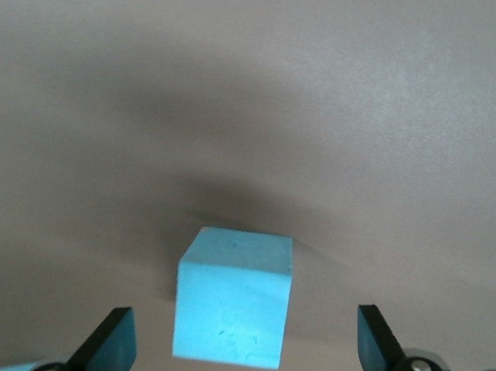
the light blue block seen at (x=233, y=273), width 6.0 cm
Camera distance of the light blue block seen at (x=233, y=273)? 20.2 cm
